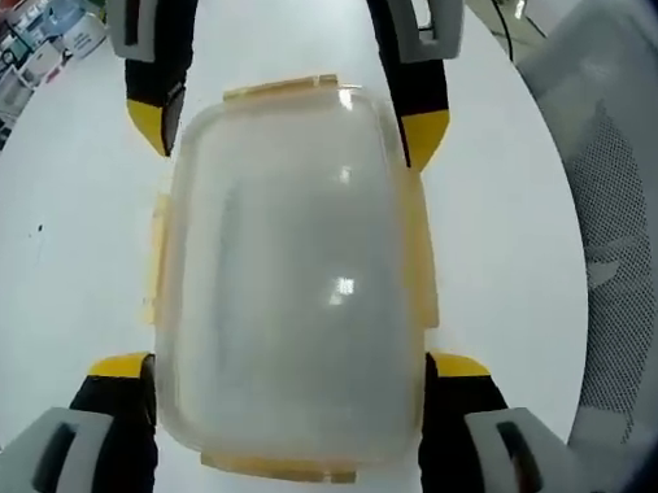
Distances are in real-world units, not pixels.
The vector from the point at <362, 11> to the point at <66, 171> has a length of 44.5 cm.
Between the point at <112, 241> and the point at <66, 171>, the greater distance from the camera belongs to the point at <66, 171>.
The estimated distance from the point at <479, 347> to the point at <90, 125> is 49.6 cm.
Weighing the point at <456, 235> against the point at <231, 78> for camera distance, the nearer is the point at <456, 235>.
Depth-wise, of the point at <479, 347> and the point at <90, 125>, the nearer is the point at <479, 347>.
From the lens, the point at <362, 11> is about 25.2 cm away.
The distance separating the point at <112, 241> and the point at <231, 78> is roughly 19.9 cm.
